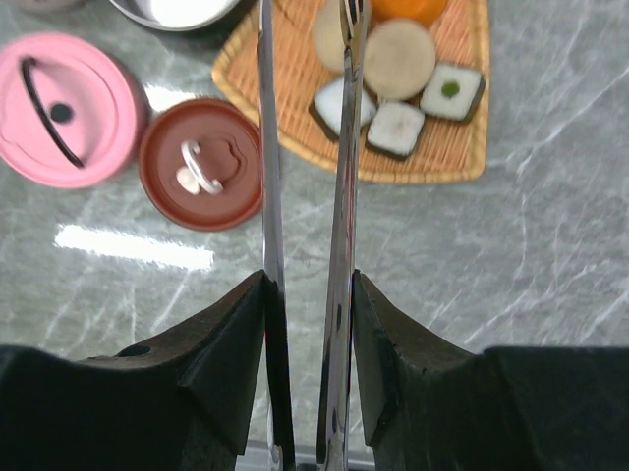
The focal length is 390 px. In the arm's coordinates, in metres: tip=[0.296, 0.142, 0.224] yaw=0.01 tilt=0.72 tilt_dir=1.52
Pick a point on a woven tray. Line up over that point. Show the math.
Woven tray: at (448, 154)
Where the gripper would land: (306, 217)
Error right in the picture ≈ 0.123 m
Error up in the picture ≈ 0.056 m
Picture right, in the arm's axes = (cos(yaw), sin(yaw)) = (cos(0.01), sin(0.01)) = (1.000, 0.010)
Picture up, in the arm's axes = (-sin(yaw), cos(yaw)) = (-0.010, 1.000)
Move = error right · picture right + error up · picture up = 0.123 · (1.000, 0.010) + 0.056 · (-0.010, 1.000) = (0.122, 0.057) m
Target = tip + move = (0.296, 0.142) + (0.122, 0.057) = (0.418, 0.199) m
Length of the move = √(0.122² + 0.057²) = 0.135 m
Lined up already (within 0.02 m)? 0.135 ≥ 0.02, so no
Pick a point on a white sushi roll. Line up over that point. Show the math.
White sushi roll: at (453, 92)
Where the gripper would land: (306, 217)
Error right in the picture ≈ 0.118 m
Error up in the picture ≈ 0.103 m
Picture right, in the arm's axes = (cos(yaw), sin(yaw)) = (cos(0.01), sin(0.01)) = (1.000, 0.010)
Picture up, in the arm's axes = (-sin(yaw), cos(yaw)) = (-0.010, 1.000)
Move = error right · picture right + error up · picture up = 0.118 · (1.000, 0.010) + 0.103 · (-0.010, 1.000) = (0.117, 0.104) m
Target = tip + move = (0.296, 0.142) + (0.117, 0.104) = (0.413, 0.246) m
Length of the move = √(0.117² + 0.104²) = 0.157 m
Lined up already (within 0.02 m)? 0.157 ≥ 0.02, so no
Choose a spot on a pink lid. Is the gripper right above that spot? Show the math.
Pink lid: at (90, 100)
Where the gripper would land: (306, 217)
Error right in the picture ≈ -0.175 m
Error up in the picture ≈ 0.100 m
Picture right, in the arm's axes = (cos(yaw), sin(yaw)) = (cos(0.01), sin(0.01)) = (1.000, 0.010)
Picture up, in the arm's axes = (-sin(yaw), cos(yaw)) = (-0.010, 1.000)
Move = error right · picture right + error up · picture up = -0.175 · (1.000, 0.010) + 0.100 · (-0.010, 1.000) = (-0.176, 0.098) m
Target = tip + move = (0.296, 0.142) + (-0.176, 0.098) = (0.120, 0.240) m
Length of the move = √((-0.176)² + 0.098²) = 0.201 m
Lined up (within 0.02 m)? 0.201 ≥ 0.02, so no
